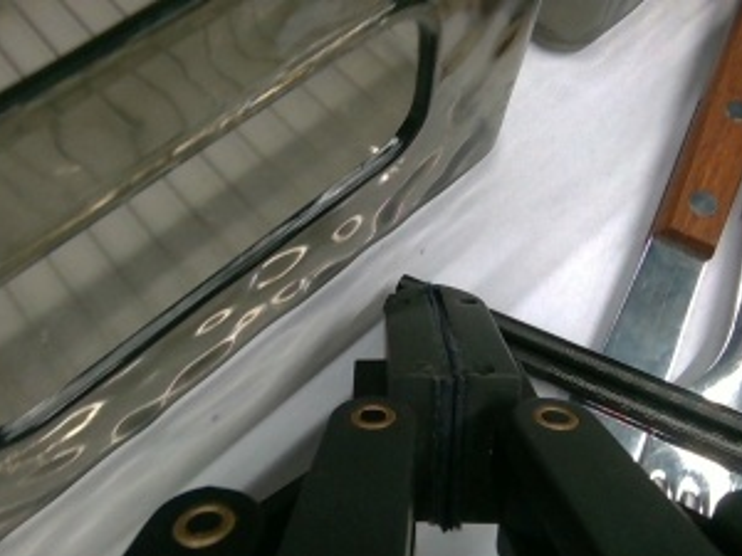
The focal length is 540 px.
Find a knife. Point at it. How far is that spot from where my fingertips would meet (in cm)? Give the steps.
Where the fingertips would meet: at (429, 331), depth: about 11.4 cm
Knife: at (730, 114), depth: about 12.5 cm
Ahead = object depth - fingertip depth = 12.5 - 11.4 = 1.1 cm
Right of the fingertips: about 7.2 cm
Down from the fingertips: about -5.0 cm
Distance = sqrt(ahead^2 + right^2 + down^2) = sqrt(1.1^2 + 7.2^2 + (-5.0)^2) = 8.8 cm
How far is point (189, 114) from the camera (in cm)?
5.6
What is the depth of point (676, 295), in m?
0.12
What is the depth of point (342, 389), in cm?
11.4
